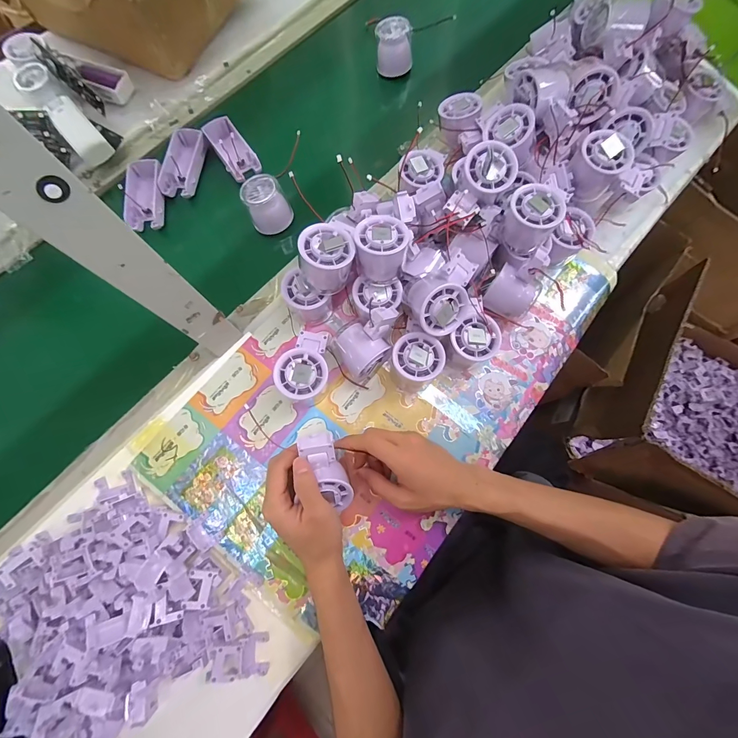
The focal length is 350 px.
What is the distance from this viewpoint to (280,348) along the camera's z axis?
1.454 ft

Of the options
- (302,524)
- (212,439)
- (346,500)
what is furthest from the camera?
(212,439)

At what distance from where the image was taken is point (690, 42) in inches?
18.72

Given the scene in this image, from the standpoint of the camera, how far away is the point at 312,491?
328mm

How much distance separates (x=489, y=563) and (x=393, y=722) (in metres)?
0.18

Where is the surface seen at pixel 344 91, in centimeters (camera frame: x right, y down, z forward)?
(-7.4, -85.5, 106.9)

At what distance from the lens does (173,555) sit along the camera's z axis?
34.8 cm

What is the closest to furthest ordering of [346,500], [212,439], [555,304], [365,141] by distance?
[346,500] → [212,439] → [555,304] → [365,141]

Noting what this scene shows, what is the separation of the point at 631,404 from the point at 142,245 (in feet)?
2.47

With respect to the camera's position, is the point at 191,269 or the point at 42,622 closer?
the point at 42,622

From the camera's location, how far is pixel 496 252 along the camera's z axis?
1.456 feet

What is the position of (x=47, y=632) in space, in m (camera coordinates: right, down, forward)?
(-0.313, 0.257, 0.339)

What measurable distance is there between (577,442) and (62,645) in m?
0.94

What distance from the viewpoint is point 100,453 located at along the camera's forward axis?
1.350 ft

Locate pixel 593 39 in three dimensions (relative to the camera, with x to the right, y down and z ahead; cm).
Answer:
(30.5, -44.8, 47.2)

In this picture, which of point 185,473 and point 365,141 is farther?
point 365,141

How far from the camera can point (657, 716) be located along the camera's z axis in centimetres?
18.3

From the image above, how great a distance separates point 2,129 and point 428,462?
1.214 feet

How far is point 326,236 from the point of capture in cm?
37.3

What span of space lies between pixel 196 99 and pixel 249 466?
0.59 meters

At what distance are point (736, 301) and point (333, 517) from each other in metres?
0.94

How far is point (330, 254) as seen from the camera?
0.36 m
